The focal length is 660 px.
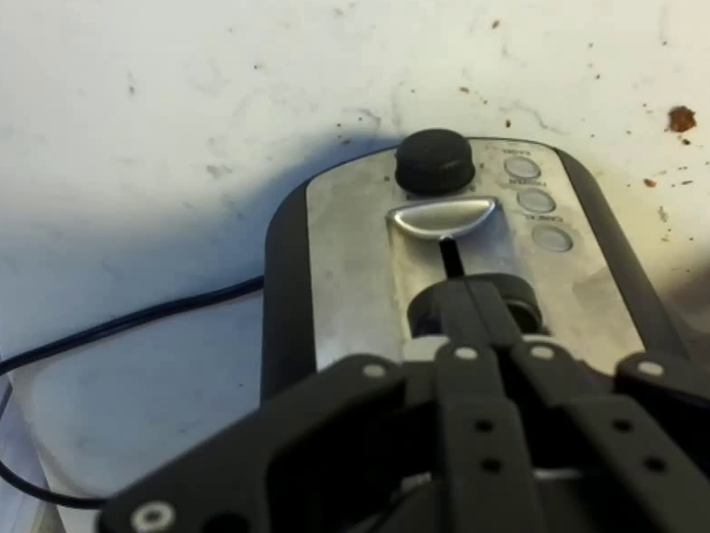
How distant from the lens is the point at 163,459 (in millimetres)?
426

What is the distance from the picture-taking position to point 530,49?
0.257 meters

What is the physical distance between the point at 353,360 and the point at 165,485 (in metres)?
0.042

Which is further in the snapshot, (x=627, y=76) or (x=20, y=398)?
(x=20, y=398)

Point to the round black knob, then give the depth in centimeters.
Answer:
(435, 162), 23.1 centimeters

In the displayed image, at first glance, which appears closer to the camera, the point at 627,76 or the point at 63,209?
the point at 627,76

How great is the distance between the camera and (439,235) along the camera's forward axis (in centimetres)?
23.2

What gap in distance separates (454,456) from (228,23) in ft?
0.661

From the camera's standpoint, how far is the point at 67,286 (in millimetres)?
325

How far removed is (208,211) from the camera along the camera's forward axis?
0.981 feet

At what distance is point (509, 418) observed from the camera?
3.92 inches

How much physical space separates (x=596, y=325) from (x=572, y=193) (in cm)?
6.6

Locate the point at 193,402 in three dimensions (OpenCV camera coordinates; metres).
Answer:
(-0.096, 0.081, 0.389)

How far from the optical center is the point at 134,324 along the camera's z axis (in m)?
0.340

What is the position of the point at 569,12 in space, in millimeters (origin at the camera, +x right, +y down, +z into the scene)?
(80, -95, 249)

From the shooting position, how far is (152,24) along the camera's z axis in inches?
9.55

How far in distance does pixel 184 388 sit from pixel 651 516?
33.3 cm

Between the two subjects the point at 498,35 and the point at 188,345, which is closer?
the point at 498,35
